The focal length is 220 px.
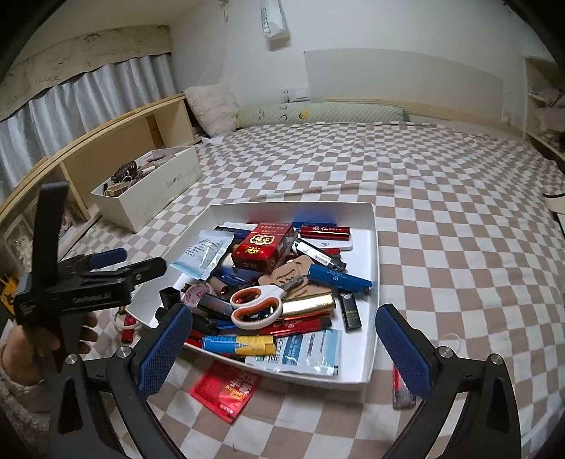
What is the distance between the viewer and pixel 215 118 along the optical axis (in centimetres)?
92.6

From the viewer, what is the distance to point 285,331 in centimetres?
21.3

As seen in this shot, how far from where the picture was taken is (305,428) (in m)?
0.147

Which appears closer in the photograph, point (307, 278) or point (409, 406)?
point (409, 406)

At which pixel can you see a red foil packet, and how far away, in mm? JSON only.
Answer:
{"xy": [224, 388], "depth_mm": 188}

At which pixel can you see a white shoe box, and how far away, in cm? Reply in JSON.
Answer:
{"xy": [159, 186], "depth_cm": 51.3}

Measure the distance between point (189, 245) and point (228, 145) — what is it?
0.658 m

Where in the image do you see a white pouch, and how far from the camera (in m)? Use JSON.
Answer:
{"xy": [204, 254], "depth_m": 0.302}

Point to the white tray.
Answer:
[374, 277]

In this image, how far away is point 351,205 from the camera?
1.100 feet

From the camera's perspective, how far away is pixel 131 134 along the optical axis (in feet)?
2.729

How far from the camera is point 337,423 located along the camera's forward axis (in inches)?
5.78

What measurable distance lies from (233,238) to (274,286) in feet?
0.417

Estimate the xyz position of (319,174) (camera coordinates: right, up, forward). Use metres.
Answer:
(0.086, 0.168, 0.513)

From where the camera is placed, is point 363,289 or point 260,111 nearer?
point 363,289

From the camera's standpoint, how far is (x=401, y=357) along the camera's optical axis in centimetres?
7.6

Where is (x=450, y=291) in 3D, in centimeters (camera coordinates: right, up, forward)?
(21.9, -6.5, 22.2)

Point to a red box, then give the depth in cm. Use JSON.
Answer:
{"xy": [263, 247], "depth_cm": 28.0}

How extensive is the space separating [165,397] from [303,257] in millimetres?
253

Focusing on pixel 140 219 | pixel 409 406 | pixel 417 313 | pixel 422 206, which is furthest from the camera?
pixel 140 219

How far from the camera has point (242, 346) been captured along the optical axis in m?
0.196

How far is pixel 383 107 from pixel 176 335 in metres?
1.161
